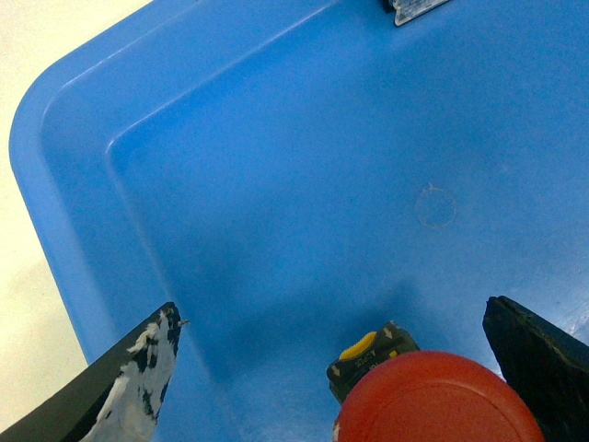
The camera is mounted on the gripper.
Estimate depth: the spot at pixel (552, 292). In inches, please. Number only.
5.2
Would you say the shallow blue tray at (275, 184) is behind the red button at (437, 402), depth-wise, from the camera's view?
Yep.
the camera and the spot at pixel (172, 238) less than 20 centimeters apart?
Yep.
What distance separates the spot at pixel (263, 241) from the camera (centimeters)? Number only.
15.0
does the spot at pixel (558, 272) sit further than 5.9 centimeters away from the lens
Yep.
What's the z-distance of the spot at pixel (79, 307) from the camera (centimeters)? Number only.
12.3
